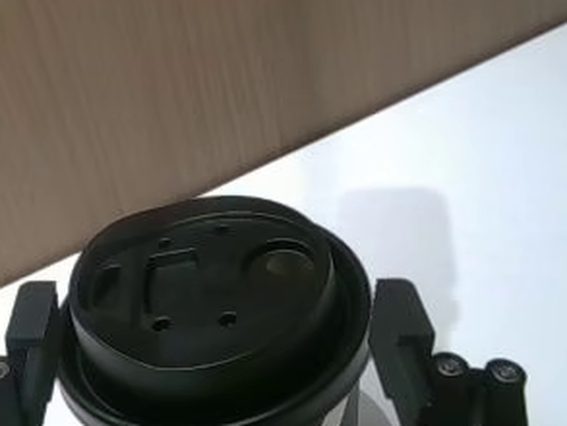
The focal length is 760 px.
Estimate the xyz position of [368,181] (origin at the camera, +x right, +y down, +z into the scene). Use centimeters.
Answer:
(4.1, -1.6, 38.3)

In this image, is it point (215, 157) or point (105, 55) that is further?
point (215, 157)

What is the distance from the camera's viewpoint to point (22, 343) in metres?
0.159

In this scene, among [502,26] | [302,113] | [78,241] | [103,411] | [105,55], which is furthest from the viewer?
[502,26]

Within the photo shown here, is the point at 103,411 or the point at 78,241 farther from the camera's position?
the point at 78,241

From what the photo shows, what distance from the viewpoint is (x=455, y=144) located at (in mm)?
399

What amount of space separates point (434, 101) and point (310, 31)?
80mm

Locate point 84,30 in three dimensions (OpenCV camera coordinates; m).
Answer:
(-0.096, -0.088, 0.354)

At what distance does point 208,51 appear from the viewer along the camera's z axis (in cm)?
39.7

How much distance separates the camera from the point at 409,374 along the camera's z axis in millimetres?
157

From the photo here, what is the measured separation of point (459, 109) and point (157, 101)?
164 millimetres

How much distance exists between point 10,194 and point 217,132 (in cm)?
11.9

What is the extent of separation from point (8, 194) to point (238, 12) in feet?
0.501

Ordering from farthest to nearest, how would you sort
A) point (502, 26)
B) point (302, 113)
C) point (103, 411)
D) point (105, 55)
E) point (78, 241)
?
point (502, 26)
point (302, 113)
point (78, 241)
point (105, 55)
point (103, 411)

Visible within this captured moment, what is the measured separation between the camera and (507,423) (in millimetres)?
147

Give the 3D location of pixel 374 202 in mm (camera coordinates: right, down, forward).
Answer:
(42, -5, 367)

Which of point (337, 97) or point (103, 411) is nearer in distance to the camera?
point (103, 411)

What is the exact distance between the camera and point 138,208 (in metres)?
0.419

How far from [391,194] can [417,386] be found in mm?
219

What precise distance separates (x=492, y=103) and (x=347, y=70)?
0.084 meters

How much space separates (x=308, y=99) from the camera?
1.474 feet

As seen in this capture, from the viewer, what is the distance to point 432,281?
0.321 m

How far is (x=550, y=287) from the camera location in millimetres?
315
